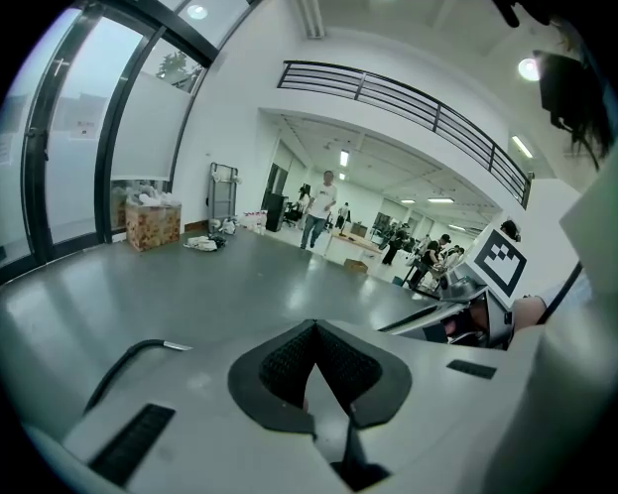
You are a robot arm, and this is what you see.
Which is the closer of the two, the point at <258, 128> or the point at <405, 176>? Format: JSON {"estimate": "point at <258, 128>"}
Find the distance between the point at <375, 118> and the camera. Answer in feet. Format: JSON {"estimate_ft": 6.1}
Camera distance of the point at <276, 135>, in feet? Format: JSON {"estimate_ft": 10.5}
